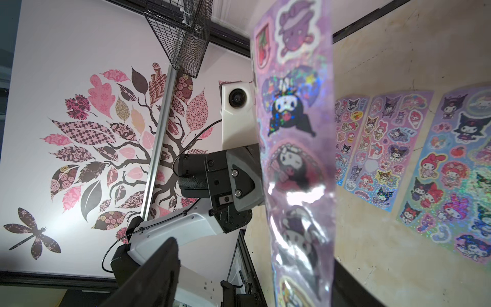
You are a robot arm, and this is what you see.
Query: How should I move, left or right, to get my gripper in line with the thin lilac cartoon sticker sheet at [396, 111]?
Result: To line up with the thin lilac cartoon sticker sheet at [396, 111], the gripper must shift right.
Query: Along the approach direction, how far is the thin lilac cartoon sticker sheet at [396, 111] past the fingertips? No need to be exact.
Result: For the fingertips to be even with the thin lilac cartoon sticker sheet at [396, 111], the arm must advance 21 cm.
